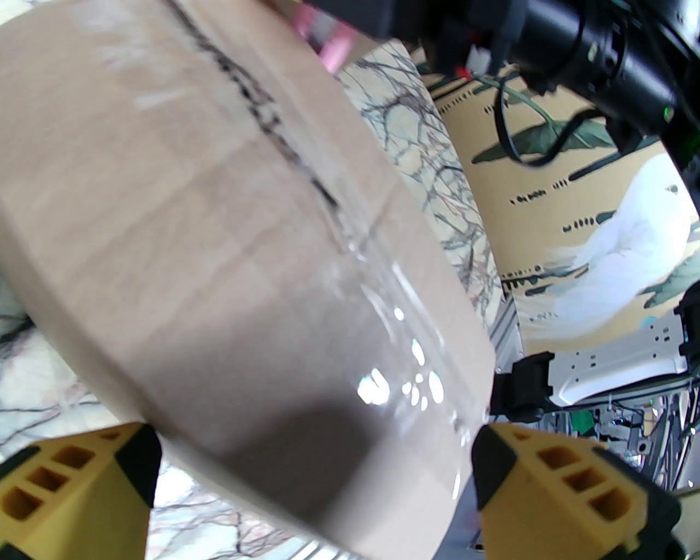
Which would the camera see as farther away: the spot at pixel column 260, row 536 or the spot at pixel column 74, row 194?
The spot at pixel column 260, row 536.
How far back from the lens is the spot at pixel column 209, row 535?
204 mm.
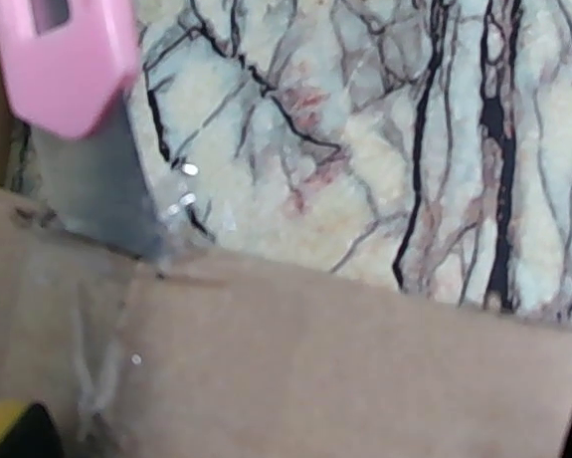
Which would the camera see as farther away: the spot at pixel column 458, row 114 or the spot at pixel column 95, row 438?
The spot at pixel column 458, row 114.
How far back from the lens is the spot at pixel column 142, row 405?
93 mm.
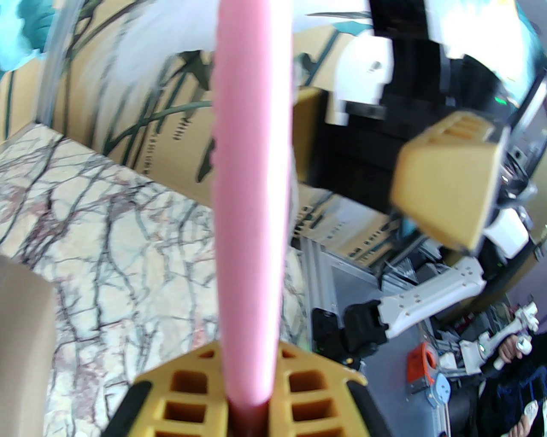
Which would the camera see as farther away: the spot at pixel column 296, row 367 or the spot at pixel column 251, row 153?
The spot at pixel column 296, row 367.
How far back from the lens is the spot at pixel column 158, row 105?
532 mm.
